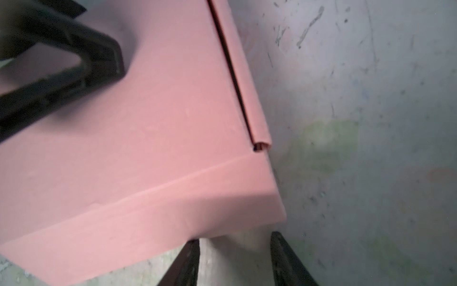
Question: Should the TCP slide left or right to align with the pink case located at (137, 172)?
A) right
B) left
Answer: B) left

Question: Depth reading at the pink case?
A) 11.5 cm
B) 2.9 cm
C) 7.3 cm
D) 4.6 cm
Answer: C) 7.3 cm

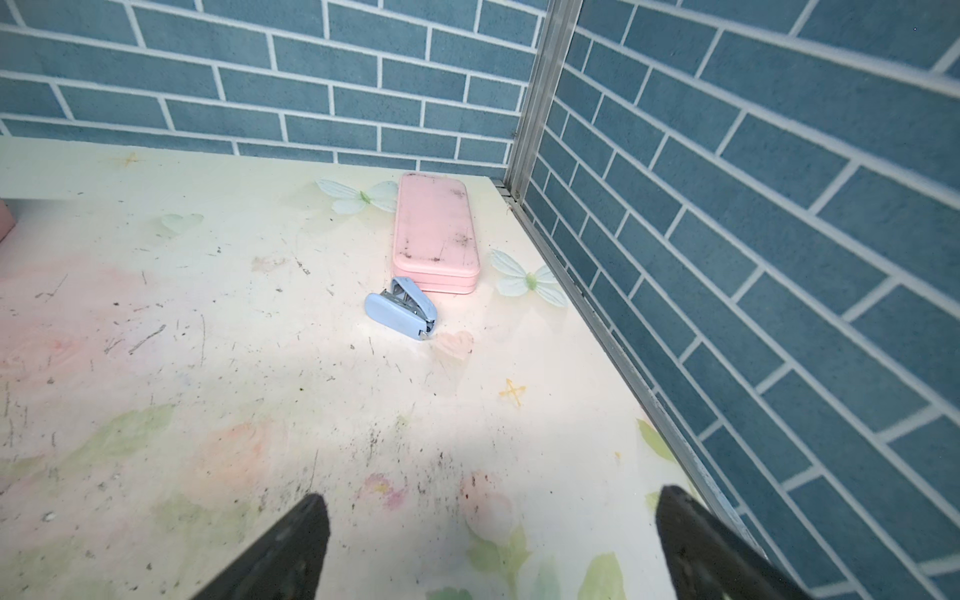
Question: Should the TCP slide left or right to align with the pink case located at (435, 240)?
A) left
B) right
Answer: A) left

Question: Depth reading at the pink case located at (435, 240)?
A) 21.7 cm
B) 36.4 cm
Answer: B) 36.4 cm

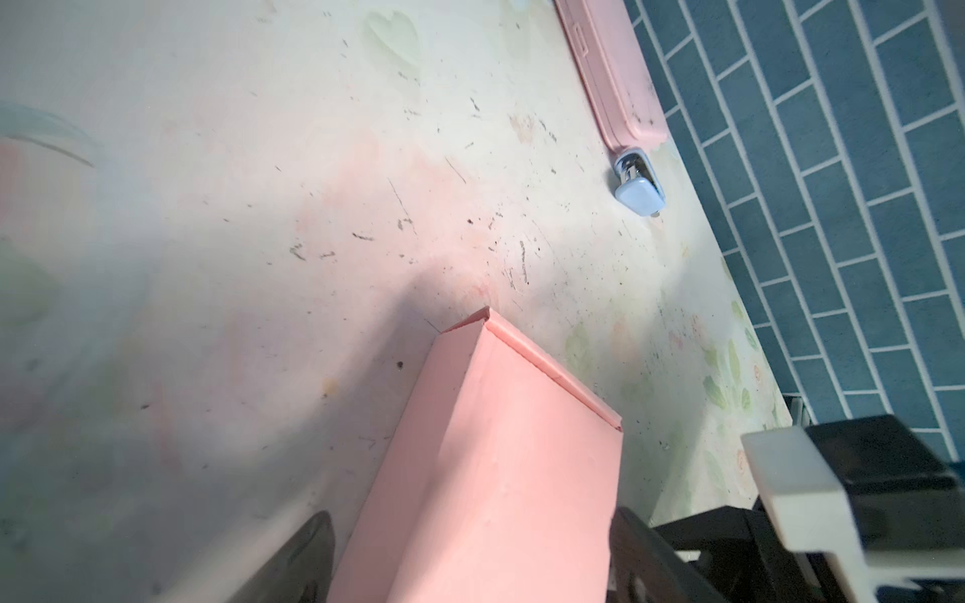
Question: Should the TCP slide left or right to align with the pink case located at (598, 28)?
A) right
B) left
Answer: A) right

Question: Depth reading at the pink case located at (598, 28)?
A) 30.9 cm
B) 135.4 cm
C) 82.8 cm
D) 50.6 cm
Answer: A) 30.9 cm

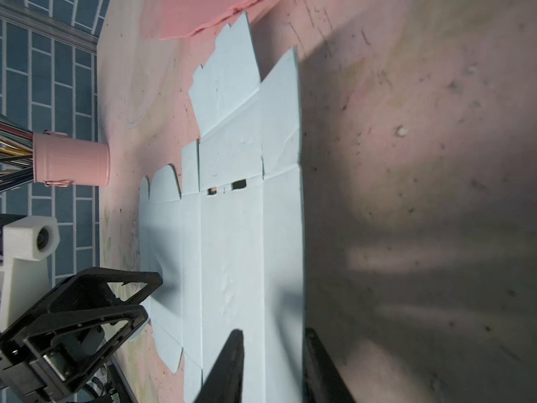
Question: Should the TCP slide left or right to align with the pink cardboard sheet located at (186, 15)?
A) left
B) right
Answer: A) left

Question: Depth reading at the pink cardboard sheet?
A) 13.0 cm
B) 21.0 cm
C) 8.1 cm
D) 33.8 cm
Answer: B) 21.0 cm

